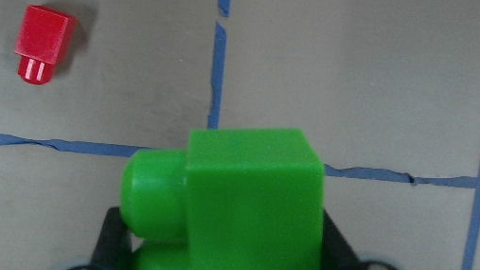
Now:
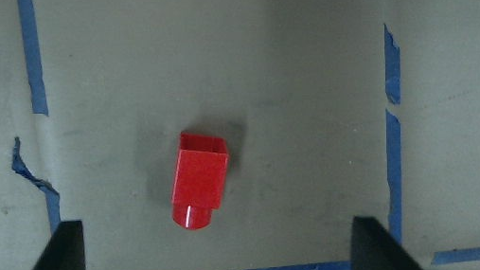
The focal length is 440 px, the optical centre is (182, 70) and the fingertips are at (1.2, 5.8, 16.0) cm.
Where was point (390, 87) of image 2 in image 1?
[222, 1]
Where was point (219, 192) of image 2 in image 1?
[59, 52]
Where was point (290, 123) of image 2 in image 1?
[134, 16]
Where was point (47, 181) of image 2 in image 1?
out of view
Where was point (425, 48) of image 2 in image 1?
out of view
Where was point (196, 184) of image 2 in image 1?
[39, 38]
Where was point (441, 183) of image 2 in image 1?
[256, 94]
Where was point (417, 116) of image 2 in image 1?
[241, 30]
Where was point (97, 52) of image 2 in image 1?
out of view
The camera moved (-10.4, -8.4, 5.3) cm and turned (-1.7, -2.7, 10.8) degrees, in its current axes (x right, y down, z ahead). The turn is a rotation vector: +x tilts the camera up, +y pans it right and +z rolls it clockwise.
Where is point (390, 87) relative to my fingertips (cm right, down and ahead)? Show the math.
In image 1: (222, 1)
Lens distortion: small
Corrected for the turn = (222, 1) rotated by (1.7, 2.7, -10.8) degrees = (228, -21)
Parallax in x = 228 − 390 = -162 px
Pixels from centre = 228 − 182 = 46 px
Depth = (focal length × move right − pixels from centre × move ahead) / parallax = (440 × (-10.4) − 46 × 5.3) / (-162) = (-4576 − 243.8) / (-162) = -4819.8 / (-162) = 29.8 cm
Right of the camera = (x − centre x) × depth / focal length = (390 − 182) × 29.8 / 440 = 14.1 cm
Down from the camera = (y − centre y) × depth / focal length = (87 − 70) × 29.8 / 440 = 1.2 cm
Offset = (right, down, depth) − fingertips = (14.1, 1.2, 29.8) − (1.2, 5.8, 16.0) = (12.9, -4.6, 13.8) cm
If I closed now, would that point be between the fingertips? no
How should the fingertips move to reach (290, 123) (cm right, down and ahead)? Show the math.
In image 1: (134, 16)
Lens distortion: small
Corrected for the turn = (134, 16) rotated by (1.7, 2.7, -10.8) degrees = (144, 11)
Parallax in x = 144 − 290 = -146 px
Pixels from centre = 144 − 182 = -38 px
Depth = (focal length × move right − pixels from centre × move ahead) / parallax = (440 × (-10.4) − (-38) × 5.3) / (-146) = (-4576 − (-201.4)) / (-146) = -4374.6 / (-146) = 30.0 cm
Right of the camera = (x − centre x) × depth / focal length = (290 − 182) × 30.0 / 440 = 7.4 cm
Down from the camera = (y − centre y) × depth / focal length = (123 − 70) × 30.0 / 440 = 3.6 cm
Offset = (right, down, depth) − fingertips = (7.4, 3.6, 30.0) − (1.2, 5.8, 16.0) = (6.2, -2.2, 14.0) cm
If I closed now, would that point be between the fingertips? no
